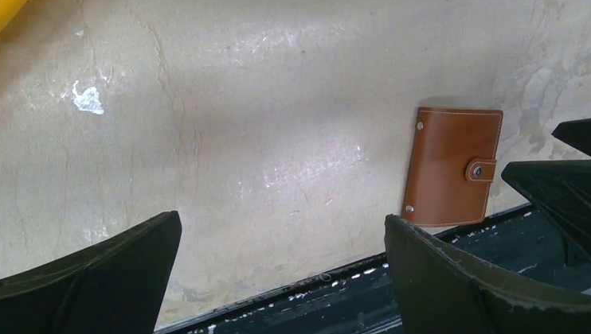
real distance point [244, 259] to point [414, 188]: 155 millimetres
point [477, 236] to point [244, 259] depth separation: 58 millimetres
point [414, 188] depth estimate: 294 millimetres
